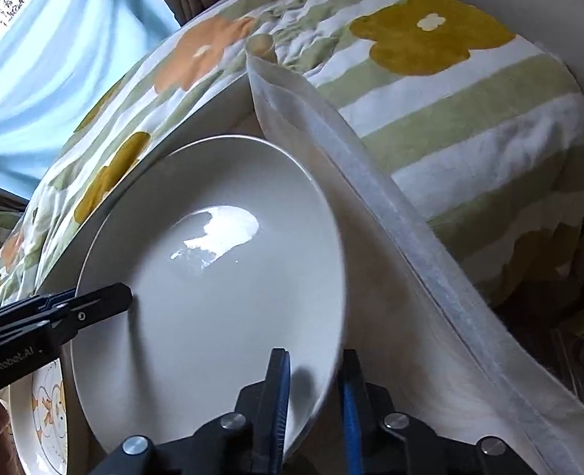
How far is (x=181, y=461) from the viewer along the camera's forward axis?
61 millimetres

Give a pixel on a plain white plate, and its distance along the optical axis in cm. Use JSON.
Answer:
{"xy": [217, 288], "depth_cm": 16.0}

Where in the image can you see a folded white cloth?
(414, 288)

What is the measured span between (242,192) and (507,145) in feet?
1.079

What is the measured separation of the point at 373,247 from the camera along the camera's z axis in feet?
0.418

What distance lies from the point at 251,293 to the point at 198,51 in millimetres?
740

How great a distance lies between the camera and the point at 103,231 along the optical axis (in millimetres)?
187

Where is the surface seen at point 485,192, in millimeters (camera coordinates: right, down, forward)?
(221, -59, 321)

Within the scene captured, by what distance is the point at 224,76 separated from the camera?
0.567m

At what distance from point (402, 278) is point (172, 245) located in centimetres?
13.4

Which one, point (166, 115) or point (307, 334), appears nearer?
point (307, 334)

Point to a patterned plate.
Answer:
(45, 423)

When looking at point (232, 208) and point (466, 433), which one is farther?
point (232, 208)

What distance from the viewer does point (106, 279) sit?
7.37 inches

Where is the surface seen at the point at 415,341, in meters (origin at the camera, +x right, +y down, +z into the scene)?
(0.046, 0.038, 0.110)

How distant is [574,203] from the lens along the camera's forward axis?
13.89 inches

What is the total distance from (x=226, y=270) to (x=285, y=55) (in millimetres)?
512

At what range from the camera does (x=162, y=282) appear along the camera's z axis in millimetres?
179

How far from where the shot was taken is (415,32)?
0.412 metres

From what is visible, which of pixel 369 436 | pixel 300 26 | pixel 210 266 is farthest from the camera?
pixel 300 26
